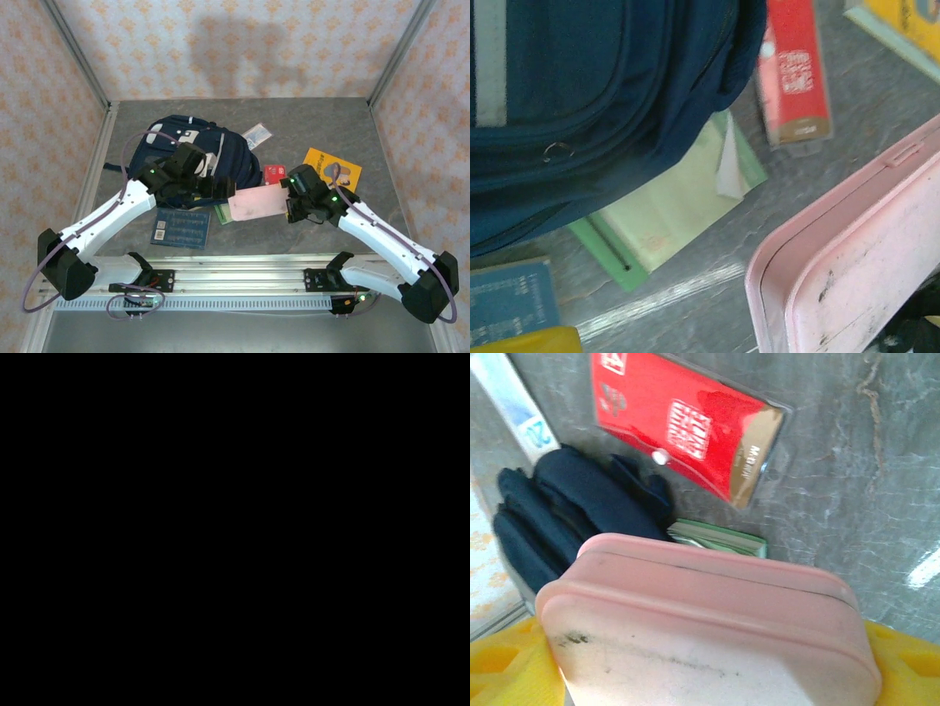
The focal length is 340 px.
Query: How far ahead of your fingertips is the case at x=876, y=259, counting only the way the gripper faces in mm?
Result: 52 mm.
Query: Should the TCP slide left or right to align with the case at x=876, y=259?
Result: Right.
